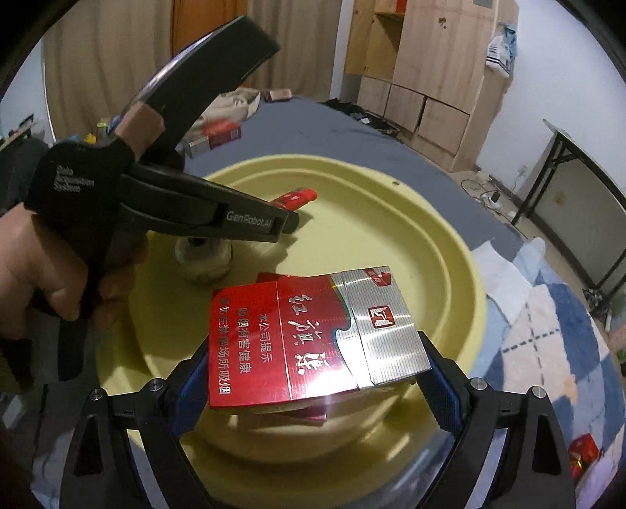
(1) Looking at this photo, what's the depth of point (477, 361)? No need to be exact.
Solution: About 16 cm.
(2) how far away is the red-and-silver cigarette pack at (313, 336) from the camera in this shot
No need to be exact.
Solution: About 10 cm.
(3) Is the separation between point (185, 304) and the camera under 8 cm?
Solution: No.
(4) distance from camera to point (226, 309)? No need to be exact.
Solution: About 10 cm.
(5) Point (460, 100) closer than 80 cm to the lens?
Solution: No.
